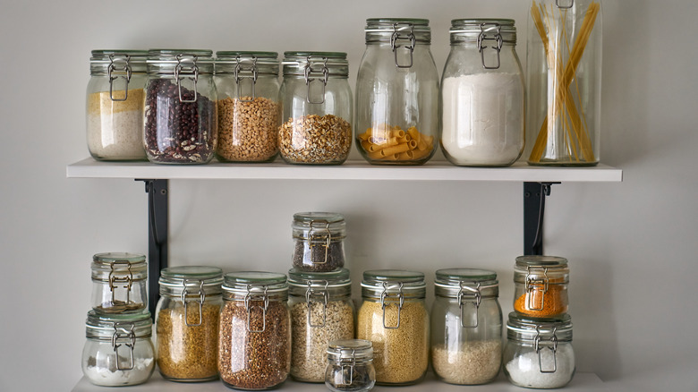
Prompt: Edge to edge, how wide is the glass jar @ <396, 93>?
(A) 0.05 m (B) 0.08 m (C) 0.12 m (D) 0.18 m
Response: C

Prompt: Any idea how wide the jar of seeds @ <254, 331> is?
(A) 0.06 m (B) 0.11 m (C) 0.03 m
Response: B

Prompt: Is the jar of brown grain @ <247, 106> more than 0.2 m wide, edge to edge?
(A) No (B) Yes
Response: A

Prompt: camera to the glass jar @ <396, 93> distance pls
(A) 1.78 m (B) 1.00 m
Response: A

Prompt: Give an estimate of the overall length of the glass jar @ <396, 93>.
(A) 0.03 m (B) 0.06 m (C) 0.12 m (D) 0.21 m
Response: D

